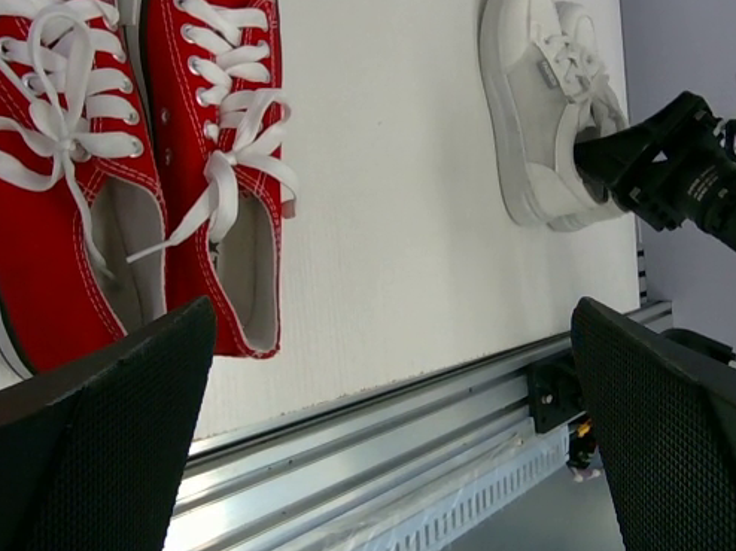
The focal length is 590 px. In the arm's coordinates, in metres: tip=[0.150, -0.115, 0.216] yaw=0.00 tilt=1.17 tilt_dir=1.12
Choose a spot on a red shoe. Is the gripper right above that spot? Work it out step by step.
Red shoe: pixel (200, 3)
Going straight down, the gripper lands at: (145, 301)
Error right in the picture ≈ 0.022 m
Error up in the picture ≈ 0.144 m
Picture right, in the arm's axes = (cos(yaw), sin(yaw)) = (cos(0.00), sin(0.00)) = (1.000, 0.000)
Picture up, in the arm's axes = (-sin(yaw), cos(yaw)) = (0.000, 1.000)
Move = error right · picture right + error up · picture up = 0.022 · (1.000, 0.000) + 0.144 · (0.000, 1.000) = (0.022, 0.144) m
New position = tip + move = (0.150, -0.115) + (0.022, 0.144) = (0.172, 0.029) m
Length of the move = √(0.022² + 0.144²) = 0.146 m
Lined up (within 0.02 m)? 0.146 ≥ 0.02, so no
